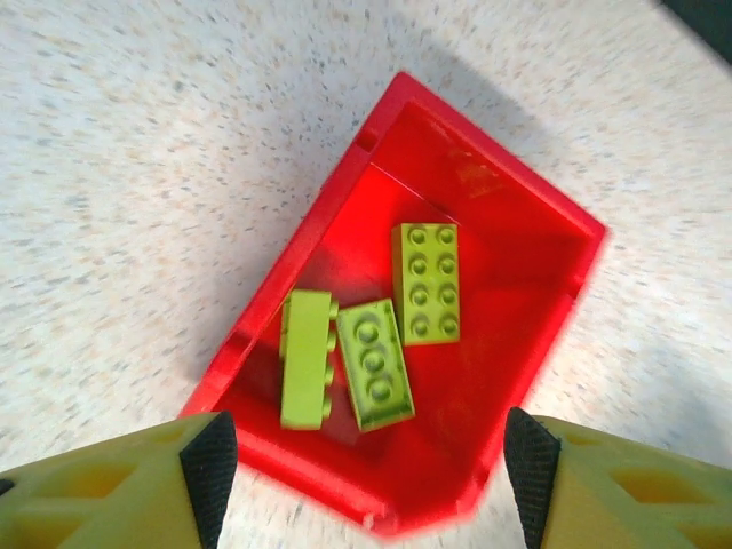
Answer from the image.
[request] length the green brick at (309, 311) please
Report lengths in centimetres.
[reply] 6.4 centimetres
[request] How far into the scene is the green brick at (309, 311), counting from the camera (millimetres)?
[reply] 209 millimetres
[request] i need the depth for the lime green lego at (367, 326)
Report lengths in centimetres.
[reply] 23.7 centimetres
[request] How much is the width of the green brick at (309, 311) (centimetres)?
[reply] 2.1 centimetres
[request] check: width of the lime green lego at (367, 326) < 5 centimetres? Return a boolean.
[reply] True
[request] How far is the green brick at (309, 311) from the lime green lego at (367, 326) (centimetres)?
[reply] 4.1 centimetres
